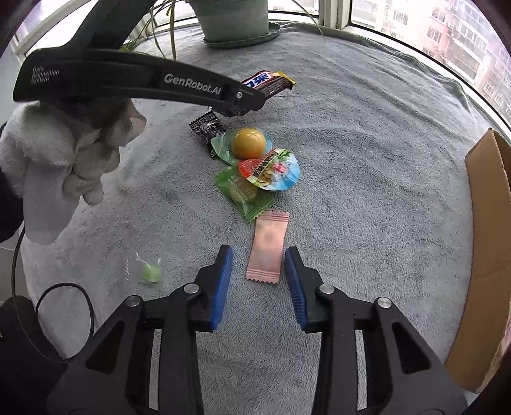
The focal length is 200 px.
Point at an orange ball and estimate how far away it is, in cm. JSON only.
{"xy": [248, 143], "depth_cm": 15.2}
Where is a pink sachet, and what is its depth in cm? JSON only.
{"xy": [268, 247], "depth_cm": 12.9}
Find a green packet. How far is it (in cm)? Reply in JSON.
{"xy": [243, 192], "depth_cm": 14.5}
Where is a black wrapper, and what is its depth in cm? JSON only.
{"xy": [206, 124], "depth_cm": 17.5}
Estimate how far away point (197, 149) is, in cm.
17.5
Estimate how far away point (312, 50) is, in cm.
23.7
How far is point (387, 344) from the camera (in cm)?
4.2
